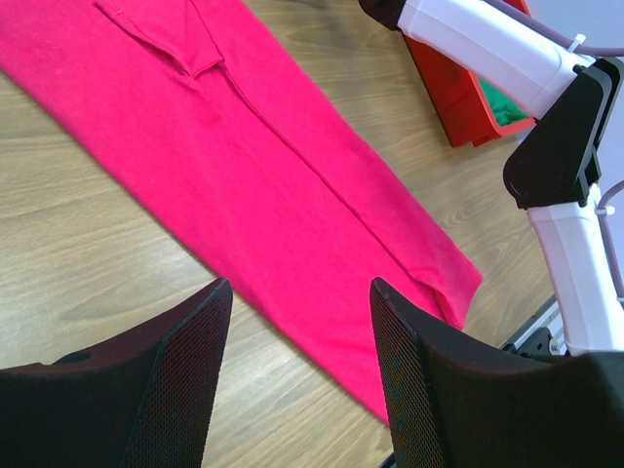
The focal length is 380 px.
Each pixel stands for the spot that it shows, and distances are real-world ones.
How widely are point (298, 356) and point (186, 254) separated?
13.9cm

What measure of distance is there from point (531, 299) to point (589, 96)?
0.384 metres

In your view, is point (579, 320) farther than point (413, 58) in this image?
No

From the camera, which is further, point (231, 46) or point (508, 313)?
point (508, 313)

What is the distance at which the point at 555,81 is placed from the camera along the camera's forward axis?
33.1 cm

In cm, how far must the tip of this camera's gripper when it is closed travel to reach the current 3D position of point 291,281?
21.9

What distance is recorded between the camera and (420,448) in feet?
0.257

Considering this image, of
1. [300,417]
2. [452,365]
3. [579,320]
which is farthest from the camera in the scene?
[579,320]

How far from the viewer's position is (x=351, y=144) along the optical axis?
0.454 m

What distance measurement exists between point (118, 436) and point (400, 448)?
2.65 inches

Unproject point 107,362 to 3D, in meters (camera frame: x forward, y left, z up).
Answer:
(0.071, 0.039, -0.023)

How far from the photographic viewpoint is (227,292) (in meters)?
0.141

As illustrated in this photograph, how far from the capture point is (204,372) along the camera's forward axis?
0.112 m

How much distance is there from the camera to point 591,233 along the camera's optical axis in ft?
1.203

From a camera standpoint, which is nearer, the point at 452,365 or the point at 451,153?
the point at 452,365

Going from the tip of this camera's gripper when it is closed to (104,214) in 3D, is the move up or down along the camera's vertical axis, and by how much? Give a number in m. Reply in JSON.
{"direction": "up", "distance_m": 0.038}

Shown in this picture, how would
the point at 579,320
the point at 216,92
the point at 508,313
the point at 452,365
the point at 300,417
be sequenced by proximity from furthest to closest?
the point at 508,313 > the point at 579,320 > the point at 216,92 > the point at 300,417 > the point at 452,365

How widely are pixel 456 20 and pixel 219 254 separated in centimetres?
31.5

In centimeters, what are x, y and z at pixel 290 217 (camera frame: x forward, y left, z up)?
(38.3, 2.5, 2.1)

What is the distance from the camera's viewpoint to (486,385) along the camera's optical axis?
1.87 inches

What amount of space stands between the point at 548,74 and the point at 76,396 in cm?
40.5

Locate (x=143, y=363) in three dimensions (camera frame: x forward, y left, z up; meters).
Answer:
(0.074, 0.033, -0.024)

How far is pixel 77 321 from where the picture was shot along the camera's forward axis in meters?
0.269

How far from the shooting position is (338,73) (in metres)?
0.479

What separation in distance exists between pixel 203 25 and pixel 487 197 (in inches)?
18.47

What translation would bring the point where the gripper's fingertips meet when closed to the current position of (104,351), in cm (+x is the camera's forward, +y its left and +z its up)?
(-7.1, 3.7, -0.5)

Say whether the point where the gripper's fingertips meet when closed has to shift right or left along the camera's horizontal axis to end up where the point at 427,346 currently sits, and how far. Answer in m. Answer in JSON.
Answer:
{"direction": "right", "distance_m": 0.030}
